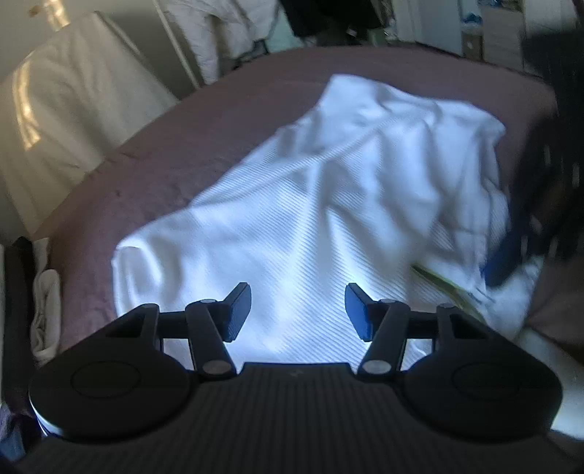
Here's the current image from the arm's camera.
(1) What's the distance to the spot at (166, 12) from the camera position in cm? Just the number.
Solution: 81.2
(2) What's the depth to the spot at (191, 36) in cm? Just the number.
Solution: 94.0
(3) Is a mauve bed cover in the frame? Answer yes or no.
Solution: Yes.
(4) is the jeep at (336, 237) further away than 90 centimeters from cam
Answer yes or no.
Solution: Not in the image.
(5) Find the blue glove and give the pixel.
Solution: Blue glove not found.
